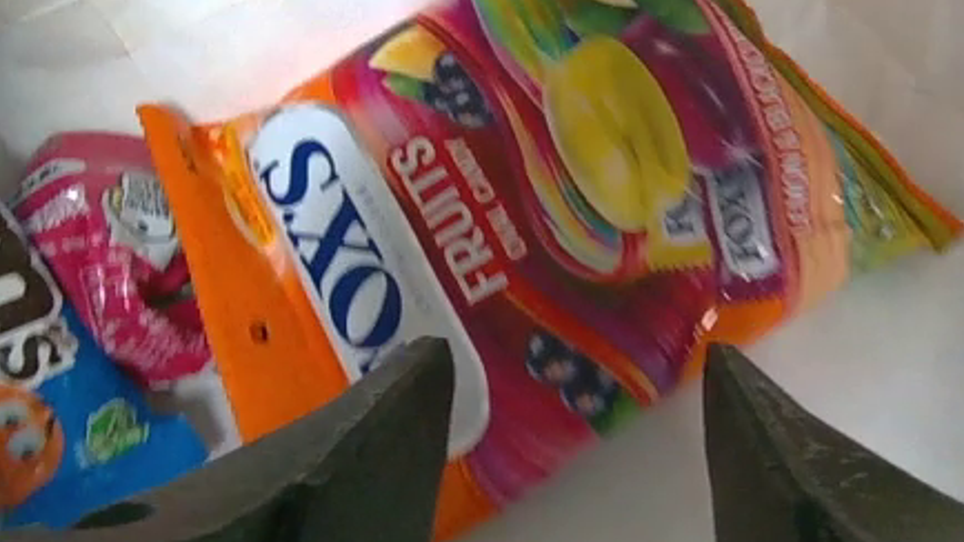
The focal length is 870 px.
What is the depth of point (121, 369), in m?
0.207
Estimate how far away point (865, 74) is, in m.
0.252
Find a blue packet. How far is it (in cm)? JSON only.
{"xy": [27, 432], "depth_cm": 18.9}
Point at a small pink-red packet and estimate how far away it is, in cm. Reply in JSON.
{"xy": [92, 205], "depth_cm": 20.5}
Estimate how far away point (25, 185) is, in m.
0.210
